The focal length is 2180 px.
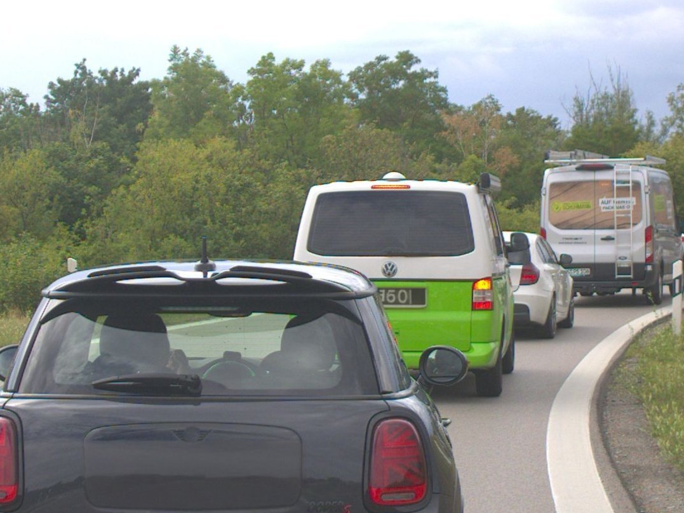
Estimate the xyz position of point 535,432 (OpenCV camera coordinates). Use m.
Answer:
(1.46, 1.31, 16.42)

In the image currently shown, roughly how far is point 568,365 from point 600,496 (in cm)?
1108

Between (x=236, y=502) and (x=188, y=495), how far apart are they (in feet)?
0.48

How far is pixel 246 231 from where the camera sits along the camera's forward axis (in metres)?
56.2

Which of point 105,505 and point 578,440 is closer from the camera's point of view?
point 105,505

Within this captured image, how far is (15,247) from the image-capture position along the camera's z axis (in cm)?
5410

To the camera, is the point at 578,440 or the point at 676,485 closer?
the point at 676,485

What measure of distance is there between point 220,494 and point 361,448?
455mm

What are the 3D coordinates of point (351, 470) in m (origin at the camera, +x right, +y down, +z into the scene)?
(0.03, 0.65, 6.61)

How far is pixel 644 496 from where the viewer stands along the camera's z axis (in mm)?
12684

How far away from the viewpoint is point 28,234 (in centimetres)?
6065

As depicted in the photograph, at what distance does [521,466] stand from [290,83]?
57.2 metres

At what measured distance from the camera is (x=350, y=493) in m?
6.65

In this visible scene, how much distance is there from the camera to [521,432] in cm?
1643

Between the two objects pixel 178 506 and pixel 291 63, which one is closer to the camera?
pixel 178 506

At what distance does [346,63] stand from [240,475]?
220 feet

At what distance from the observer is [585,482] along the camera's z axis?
13.2m

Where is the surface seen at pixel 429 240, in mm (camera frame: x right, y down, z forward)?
(750, -140, 18755)

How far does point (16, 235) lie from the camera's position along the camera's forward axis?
59.7m

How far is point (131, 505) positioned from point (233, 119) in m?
64.1

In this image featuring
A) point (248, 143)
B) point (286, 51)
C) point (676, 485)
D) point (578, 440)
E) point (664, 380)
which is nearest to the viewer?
point (676, 485)

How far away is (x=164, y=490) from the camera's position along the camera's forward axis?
6.70m

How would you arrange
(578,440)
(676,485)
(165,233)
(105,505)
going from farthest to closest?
(165,233) → (578,440) → (676,485) → (105,505)
